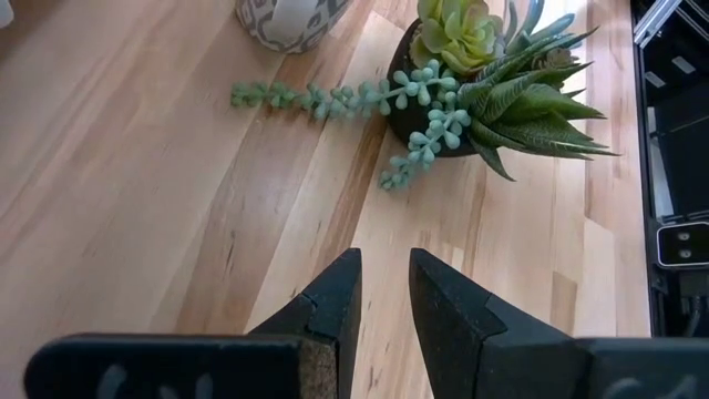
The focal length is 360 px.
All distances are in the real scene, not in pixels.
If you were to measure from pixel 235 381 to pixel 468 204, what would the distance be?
0.27 m

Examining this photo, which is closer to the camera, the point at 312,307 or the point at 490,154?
the point at 312,307

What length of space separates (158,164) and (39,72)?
73 mm

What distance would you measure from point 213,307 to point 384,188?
0.437 ft

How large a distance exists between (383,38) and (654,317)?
368 millimetres

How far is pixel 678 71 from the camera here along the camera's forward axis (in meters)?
0.62

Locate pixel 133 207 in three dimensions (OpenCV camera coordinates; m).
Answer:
(-0.116, 0.003, 0.185)

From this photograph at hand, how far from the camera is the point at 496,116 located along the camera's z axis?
0.647 feet

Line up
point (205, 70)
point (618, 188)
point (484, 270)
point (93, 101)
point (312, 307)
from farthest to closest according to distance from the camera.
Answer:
point (618, 188) → point (484, 270) → point (205, 70) → point (93, 101) → point (312, 307)

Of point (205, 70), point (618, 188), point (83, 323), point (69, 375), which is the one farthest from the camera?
point (618, 188)

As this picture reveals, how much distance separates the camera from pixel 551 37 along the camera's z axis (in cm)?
20.9

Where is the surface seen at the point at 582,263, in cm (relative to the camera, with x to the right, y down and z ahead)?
(20.5, 5.5, 32.4)

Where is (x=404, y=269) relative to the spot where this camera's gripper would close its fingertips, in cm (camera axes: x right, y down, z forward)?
(2.2, 2.6, 13.4)

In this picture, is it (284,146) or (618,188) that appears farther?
(618,188)

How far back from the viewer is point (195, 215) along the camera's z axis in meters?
0.20

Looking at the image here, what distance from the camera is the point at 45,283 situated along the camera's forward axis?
16.1 cm

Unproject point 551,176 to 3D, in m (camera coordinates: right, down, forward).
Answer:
(0.185, -0.025, 0.340)

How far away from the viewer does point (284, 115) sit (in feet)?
0.78

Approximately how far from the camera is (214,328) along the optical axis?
18.5 cm

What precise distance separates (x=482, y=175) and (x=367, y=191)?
0.368ft

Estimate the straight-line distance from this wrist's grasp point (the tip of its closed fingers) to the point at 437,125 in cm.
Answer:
12.0

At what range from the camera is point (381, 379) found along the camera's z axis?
8.48 inches

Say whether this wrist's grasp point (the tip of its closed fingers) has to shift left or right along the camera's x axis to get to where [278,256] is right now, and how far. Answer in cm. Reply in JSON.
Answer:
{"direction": "left", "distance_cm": 5.6}

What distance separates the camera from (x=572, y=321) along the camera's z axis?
0.976 ft

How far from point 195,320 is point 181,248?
0.125 ft

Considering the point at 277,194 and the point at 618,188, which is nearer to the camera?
the point at 277,194

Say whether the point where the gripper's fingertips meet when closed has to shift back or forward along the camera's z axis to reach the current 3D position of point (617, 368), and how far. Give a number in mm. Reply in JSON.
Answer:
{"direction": "back", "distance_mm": 73}
